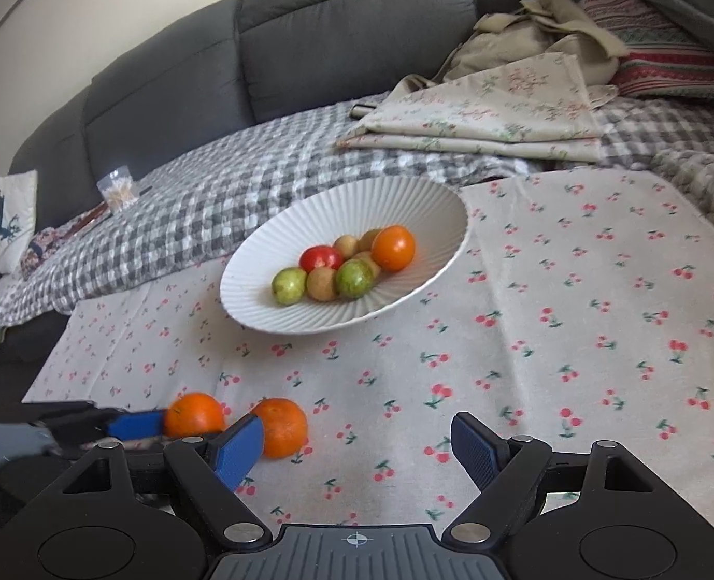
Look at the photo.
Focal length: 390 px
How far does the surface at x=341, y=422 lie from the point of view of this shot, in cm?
22.6 centimetres
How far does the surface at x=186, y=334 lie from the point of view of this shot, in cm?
35.5 centimetres
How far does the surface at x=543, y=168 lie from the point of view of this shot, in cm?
36.9 centimetres
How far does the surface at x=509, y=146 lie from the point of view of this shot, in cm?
37.1 centimetres
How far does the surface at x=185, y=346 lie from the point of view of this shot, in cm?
33.9 centimetres
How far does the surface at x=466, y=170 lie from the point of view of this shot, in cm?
37.4 centimetres
